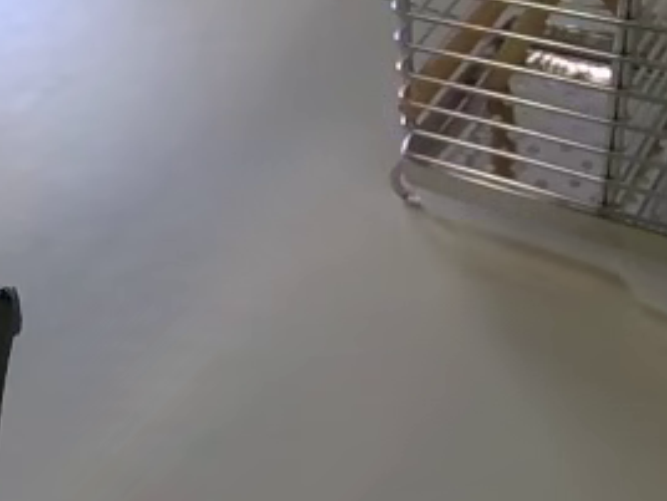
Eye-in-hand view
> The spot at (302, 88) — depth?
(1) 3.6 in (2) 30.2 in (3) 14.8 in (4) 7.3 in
3
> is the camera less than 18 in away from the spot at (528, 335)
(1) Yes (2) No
1
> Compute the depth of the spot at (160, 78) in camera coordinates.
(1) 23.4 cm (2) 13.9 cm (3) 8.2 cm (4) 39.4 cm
4
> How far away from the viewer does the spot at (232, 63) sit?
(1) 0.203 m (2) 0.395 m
2
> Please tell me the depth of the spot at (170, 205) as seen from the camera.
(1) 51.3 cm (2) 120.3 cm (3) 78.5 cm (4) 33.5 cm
4
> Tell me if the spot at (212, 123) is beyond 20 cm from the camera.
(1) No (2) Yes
2
